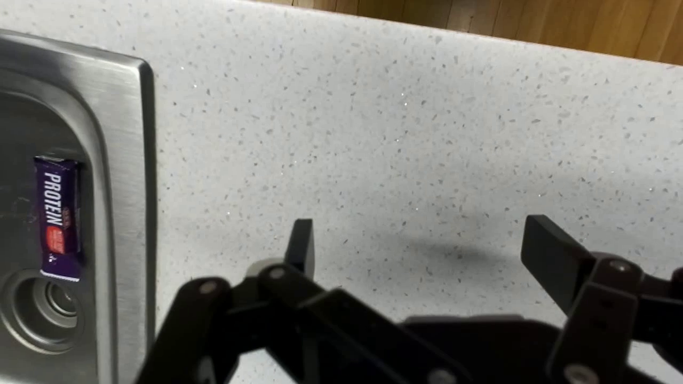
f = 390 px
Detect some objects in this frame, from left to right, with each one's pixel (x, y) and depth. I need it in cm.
- purple protein bar: [58, 202]; 27.9 cm
- stainless steel sink: [94, 108]; 25.0 cm

